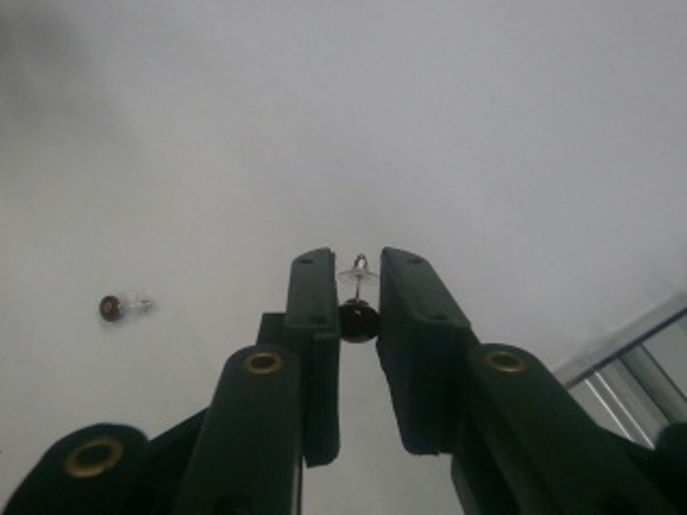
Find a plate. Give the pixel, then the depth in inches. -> I can't find the plate in this picture.
Give an estimate of the distance between the spot at (26, 54) and the small dark-red stud earring seen at (357, 312). -> About 10.8 inches apart.
